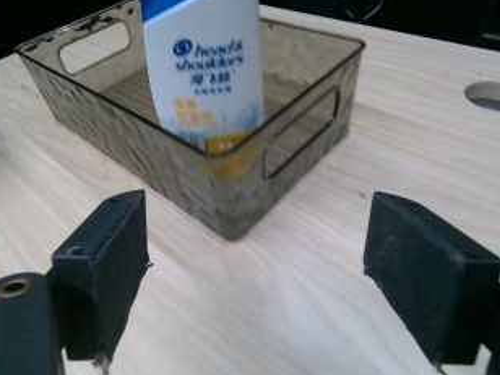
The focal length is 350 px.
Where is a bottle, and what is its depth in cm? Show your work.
Pixel: (208, 65)
Edges: (149, 74), (262, 69)
Span in pixels = sqrt((262 - 149)**2 + (74 - 69)**2) = 113 px
Real span ~ 5.7 cm
Distance from the camera = focal length * real span / span in pixels = 350 * 5.7 / 113 = 17.7 cm
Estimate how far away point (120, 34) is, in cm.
50.4
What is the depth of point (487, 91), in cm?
32.5
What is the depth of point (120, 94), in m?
0.38
